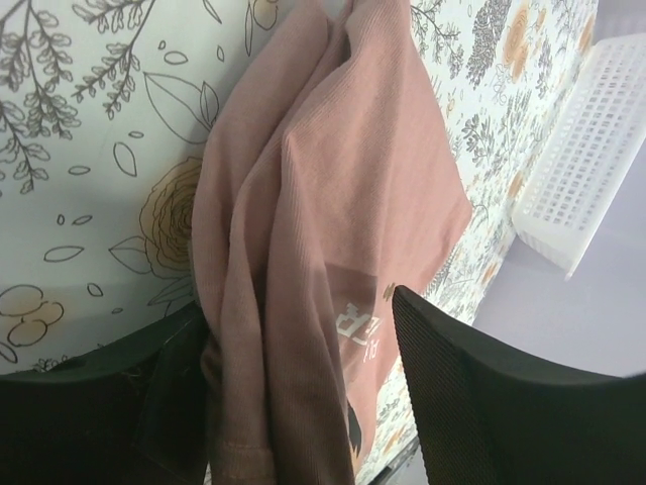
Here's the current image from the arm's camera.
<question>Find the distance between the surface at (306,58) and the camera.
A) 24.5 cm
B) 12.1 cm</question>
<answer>B</answer>
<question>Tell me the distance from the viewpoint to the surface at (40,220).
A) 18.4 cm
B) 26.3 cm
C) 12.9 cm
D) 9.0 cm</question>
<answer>D</answer>
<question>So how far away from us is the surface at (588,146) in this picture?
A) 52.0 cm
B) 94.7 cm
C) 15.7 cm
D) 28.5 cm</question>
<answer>A</answer>
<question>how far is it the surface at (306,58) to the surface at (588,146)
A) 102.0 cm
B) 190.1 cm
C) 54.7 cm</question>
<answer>C</answer>
